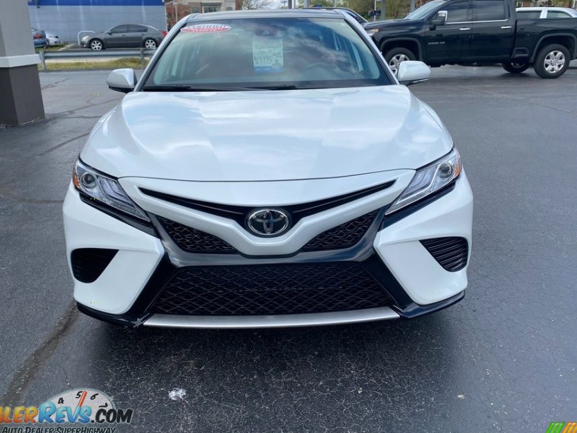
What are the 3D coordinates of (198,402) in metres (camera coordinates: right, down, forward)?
(-0.39, 0.80, 2.28)

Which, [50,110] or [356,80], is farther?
[50,110]

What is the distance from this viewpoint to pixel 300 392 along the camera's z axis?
233 centimetres

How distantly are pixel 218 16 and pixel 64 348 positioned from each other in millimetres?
2805

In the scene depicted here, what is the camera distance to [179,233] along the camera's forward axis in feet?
7.01

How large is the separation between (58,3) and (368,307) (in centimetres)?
4571

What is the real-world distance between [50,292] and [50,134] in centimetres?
539

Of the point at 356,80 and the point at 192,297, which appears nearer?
the point at 192,297

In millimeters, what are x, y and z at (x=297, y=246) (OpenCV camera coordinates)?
(38, 123, 2111)

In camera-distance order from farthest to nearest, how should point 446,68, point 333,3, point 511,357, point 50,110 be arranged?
point 333,3 → point 446,68 → point 50,110 → point 511,357

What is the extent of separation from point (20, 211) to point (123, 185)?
292 cm

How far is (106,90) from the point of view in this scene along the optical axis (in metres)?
13.3

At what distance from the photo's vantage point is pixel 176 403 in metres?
2.27

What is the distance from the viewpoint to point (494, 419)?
2.16 metres

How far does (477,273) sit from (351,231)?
5.19 ft

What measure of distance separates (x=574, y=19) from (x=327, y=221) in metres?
14.4

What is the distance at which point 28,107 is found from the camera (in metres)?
8.66

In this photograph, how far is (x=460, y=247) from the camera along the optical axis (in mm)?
2369

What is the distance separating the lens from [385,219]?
217 centimetres

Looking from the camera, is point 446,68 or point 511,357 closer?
point 511,357

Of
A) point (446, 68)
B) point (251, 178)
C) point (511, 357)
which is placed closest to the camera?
point (251, 178)

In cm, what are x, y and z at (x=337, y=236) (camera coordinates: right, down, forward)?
(20, 8, 215)

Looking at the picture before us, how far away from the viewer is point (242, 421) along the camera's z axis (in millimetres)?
2172
